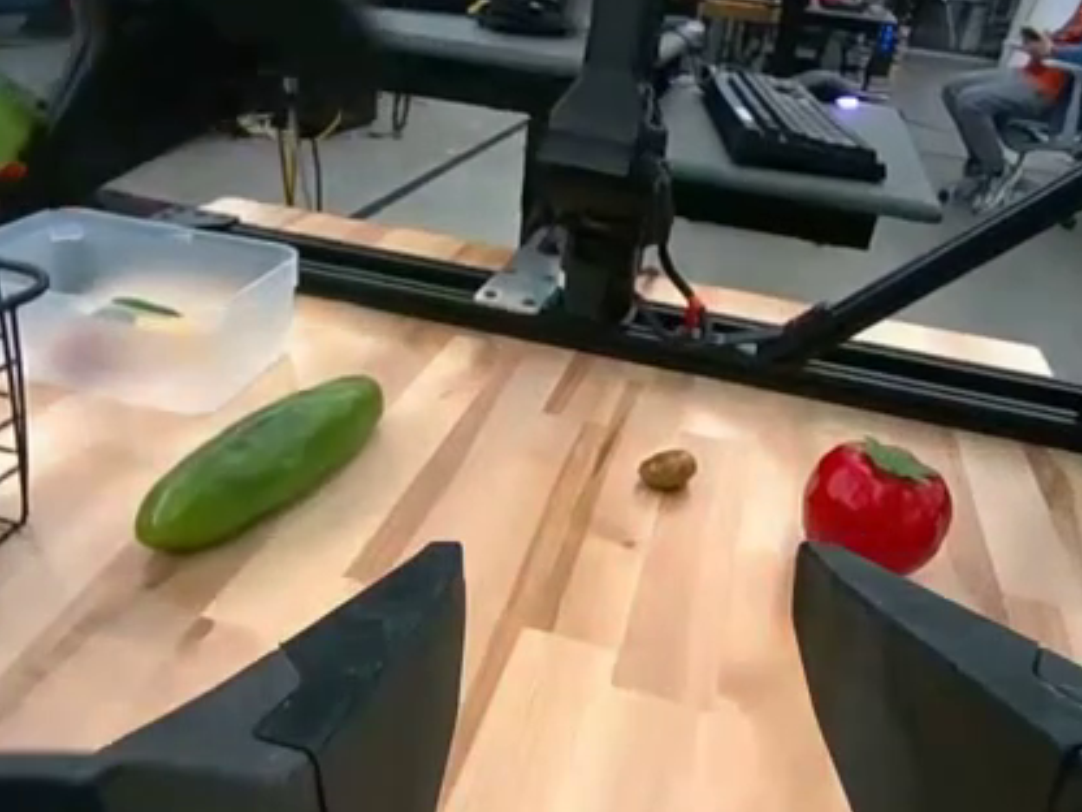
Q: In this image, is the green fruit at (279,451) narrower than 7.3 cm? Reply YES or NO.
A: YES
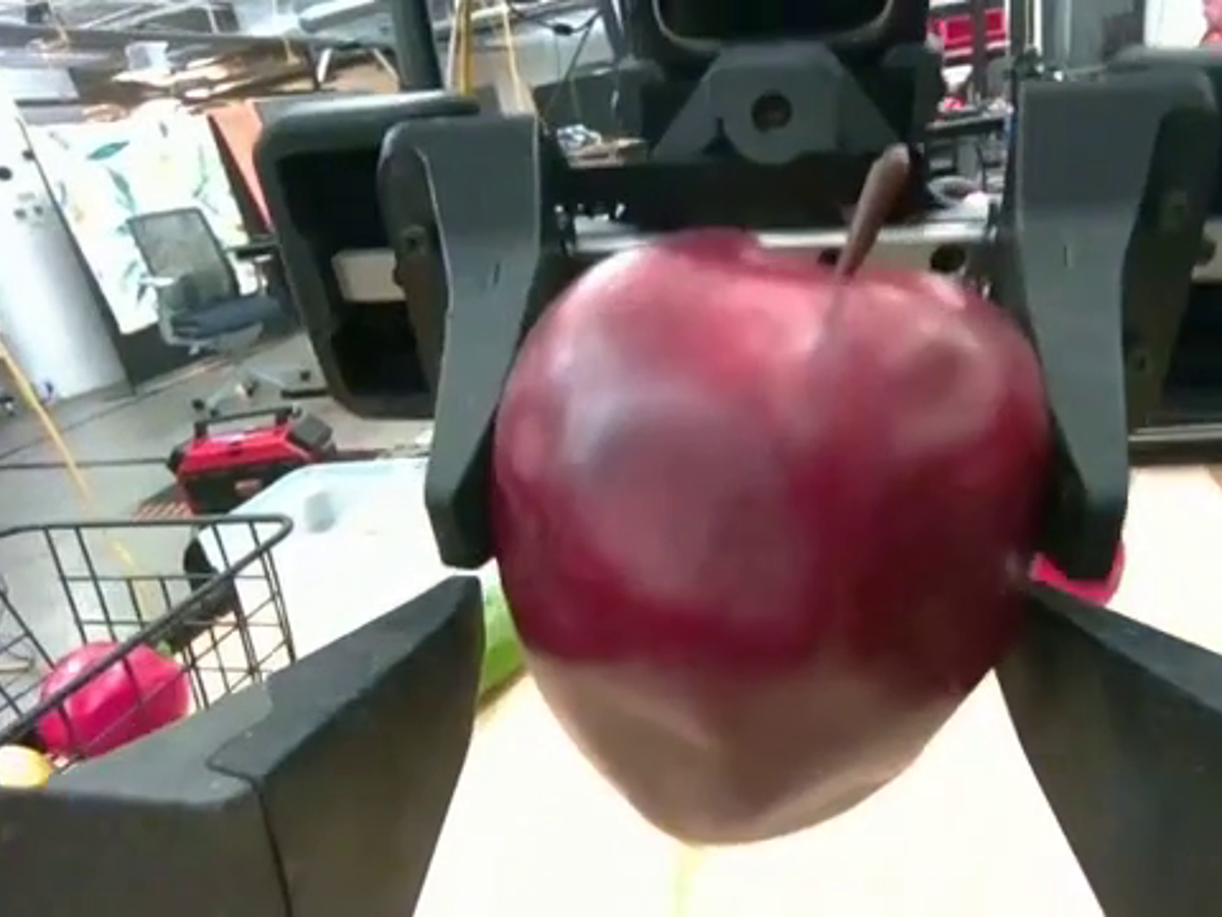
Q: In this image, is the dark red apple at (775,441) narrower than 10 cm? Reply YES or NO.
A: YES
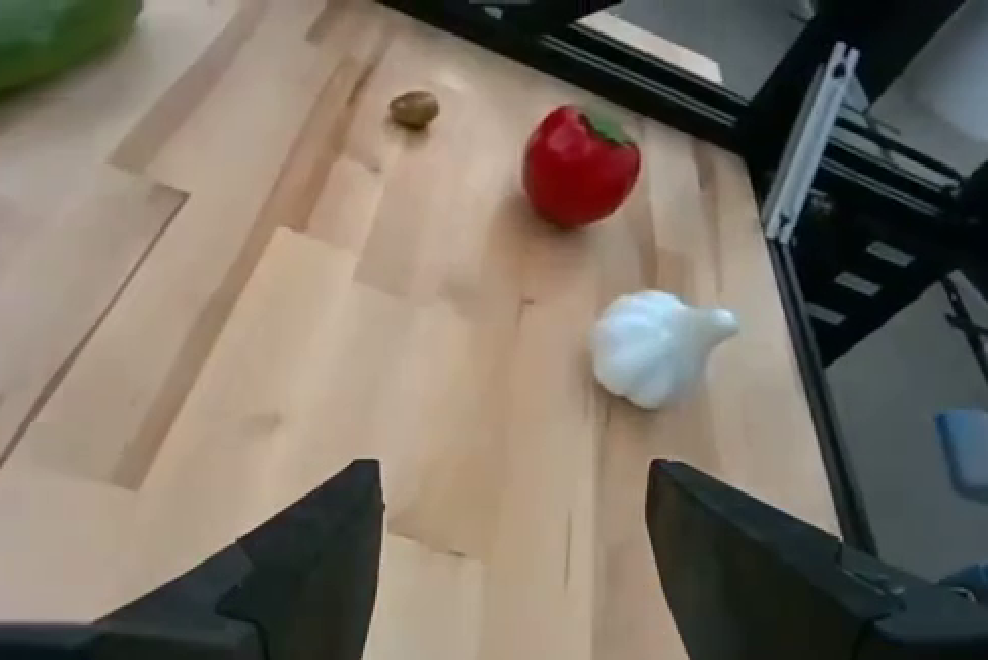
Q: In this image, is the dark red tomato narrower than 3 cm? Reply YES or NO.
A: NO
